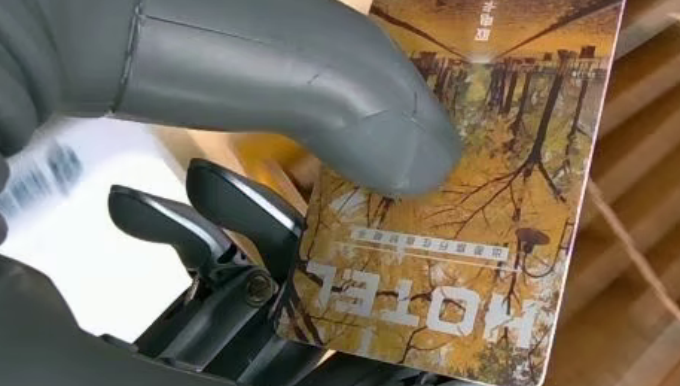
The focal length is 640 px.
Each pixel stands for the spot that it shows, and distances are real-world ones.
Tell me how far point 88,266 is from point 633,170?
22.6cm

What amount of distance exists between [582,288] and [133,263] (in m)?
0.18

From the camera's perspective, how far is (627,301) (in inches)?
10.27

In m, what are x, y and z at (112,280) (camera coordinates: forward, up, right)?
(0.258, -0.034, -0.085)

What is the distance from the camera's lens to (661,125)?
270 millimetres

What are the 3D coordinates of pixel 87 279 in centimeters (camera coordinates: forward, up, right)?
(25.3, -3.3, -9.2)

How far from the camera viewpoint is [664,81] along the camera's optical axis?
0.28 metres

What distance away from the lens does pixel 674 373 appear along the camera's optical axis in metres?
0.25

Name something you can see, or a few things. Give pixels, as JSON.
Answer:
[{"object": "room key", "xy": [464, 172]}]

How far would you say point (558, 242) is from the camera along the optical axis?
4.30 inches

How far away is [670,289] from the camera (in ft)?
0.89

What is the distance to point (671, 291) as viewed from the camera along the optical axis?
0.27m

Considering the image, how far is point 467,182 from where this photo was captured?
0.12 m
